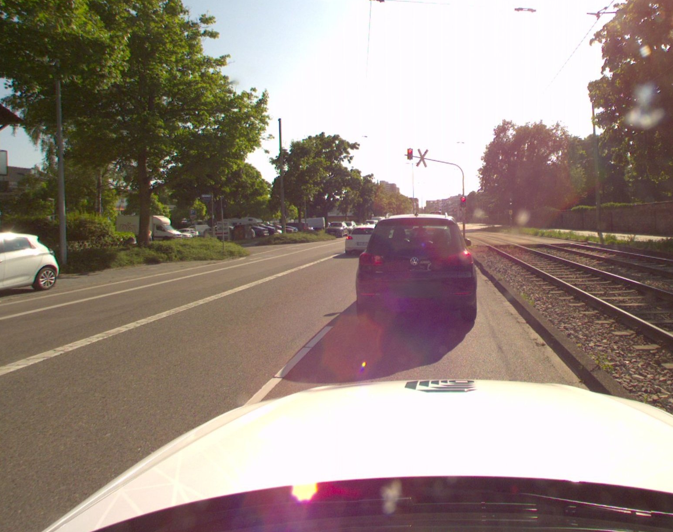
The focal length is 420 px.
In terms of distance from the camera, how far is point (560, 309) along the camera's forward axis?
21.5 feet

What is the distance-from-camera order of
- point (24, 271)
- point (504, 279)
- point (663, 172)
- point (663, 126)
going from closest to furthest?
1. point (504, 279)
2. point (24, 271)
3. point (663, 126)
4. point (663, 172)

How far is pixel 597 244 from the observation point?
755 inches

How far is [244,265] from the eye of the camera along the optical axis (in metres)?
18.1

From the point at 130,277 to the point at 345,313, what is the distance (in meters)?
11.2

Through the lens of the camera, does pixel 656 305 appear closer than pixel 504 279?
Yes

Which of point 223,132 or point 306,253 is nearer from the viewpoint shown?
point 223,132

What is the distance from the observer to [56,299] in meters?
11.5

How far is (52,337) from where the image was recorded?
275 inches

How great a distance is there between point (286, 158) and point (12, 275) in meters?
30.5

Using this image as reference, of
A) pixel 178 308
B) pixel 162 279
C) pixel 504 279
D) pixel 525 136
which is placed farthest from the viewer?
pixel 525 136

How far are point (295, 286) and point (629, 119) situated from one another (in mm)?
18347

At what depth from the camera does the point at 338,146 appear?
4858cm

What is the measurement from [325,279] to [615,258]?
1080 centimetres

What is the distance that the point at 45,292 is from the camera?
13.3 meters

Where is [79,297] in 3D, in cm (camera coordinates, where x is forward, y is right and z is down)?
(1158, -569, 63)

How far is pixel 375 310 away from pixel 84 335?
4.01m

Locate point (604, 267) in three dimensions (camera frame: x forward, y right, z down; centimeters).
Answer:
(1141, 802, 13)

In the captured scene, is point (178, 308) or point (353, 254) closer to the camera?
point (178, 308)

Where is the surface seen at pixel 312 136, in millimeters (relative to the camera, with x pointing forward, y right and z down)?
(49829, -2486, -14875)

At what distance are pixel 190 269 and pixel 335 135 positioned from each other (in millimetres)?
34778

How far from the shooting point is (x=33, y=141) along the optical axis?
1177 inches

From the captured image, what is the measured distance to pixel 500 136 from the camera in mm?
64844
